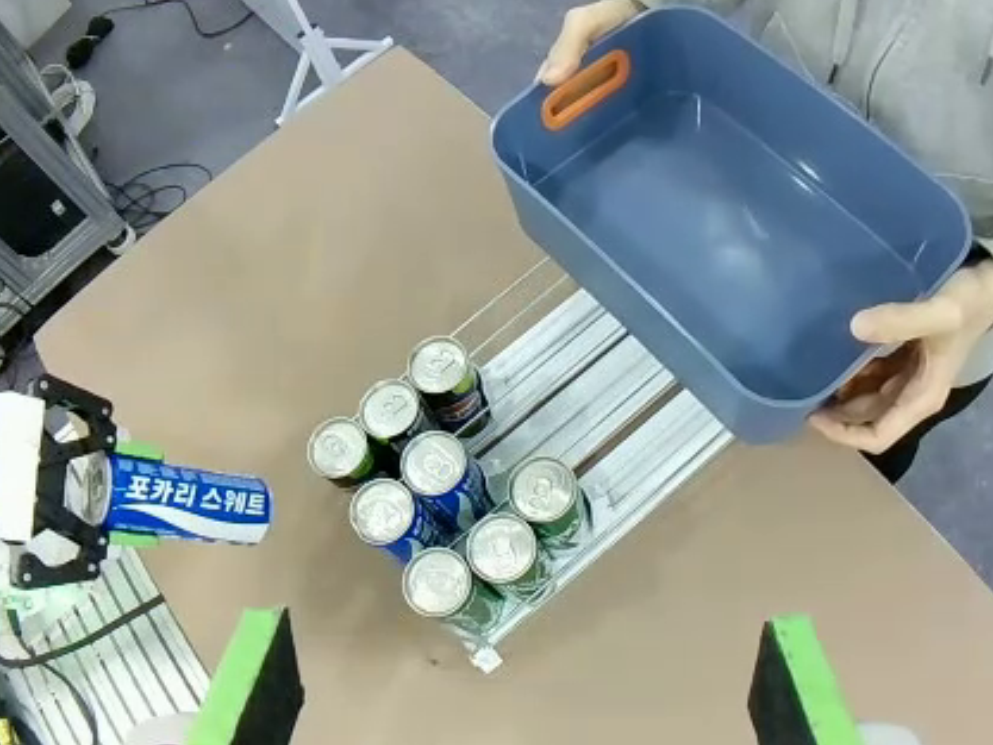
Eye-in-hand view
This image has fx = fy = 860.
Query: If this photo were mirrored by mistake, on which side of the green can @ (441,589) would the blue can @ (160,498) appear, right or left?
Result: right
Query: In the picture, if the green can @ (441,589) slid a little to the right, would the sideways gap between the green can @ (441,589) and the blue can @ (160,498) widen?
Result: yes
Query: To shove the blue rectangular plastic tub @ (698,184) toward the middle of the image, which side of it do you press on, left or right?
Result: right
